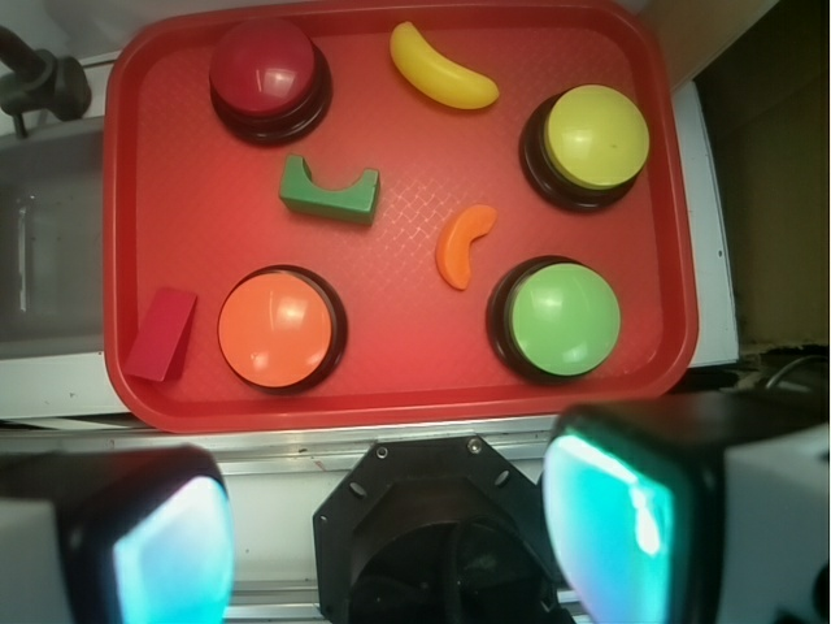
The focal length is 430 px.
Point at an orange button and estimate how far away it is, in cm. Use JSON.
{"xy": [278, 329], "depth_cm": 26.3}
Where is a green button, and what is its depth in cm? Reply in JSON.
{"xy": [562, 317], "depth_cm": 26.1}
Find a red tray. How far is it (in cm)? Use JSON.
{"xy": [169, 390], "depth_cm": 29.2}
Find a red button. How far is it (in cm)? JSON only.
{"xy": [268, 72], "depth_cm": 27.1}
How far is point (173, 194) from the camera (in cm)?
30.0
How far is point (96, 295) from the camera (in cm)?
30.3
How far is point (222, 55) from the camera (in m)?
0.273
